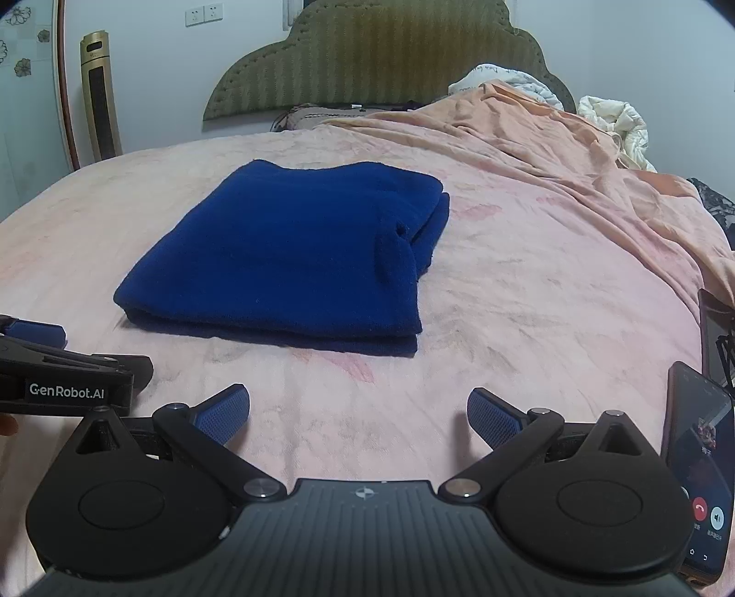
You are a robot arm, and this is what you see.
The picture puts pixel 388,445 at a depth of 14.7 centimeters.
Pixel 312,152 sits 53.1 centimeters from the camera.
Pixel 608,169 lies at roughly 41.1 centimeters from the camera.
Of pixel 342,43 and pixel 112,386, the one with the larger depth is pixel 342,43.
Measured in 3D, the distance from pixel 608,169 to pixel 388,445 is 54.6 centimeters.
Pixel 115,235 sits 31.6 centimeters from the camera.
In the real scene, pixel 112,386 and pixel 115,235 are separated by 28.4 centimeters, point to point.
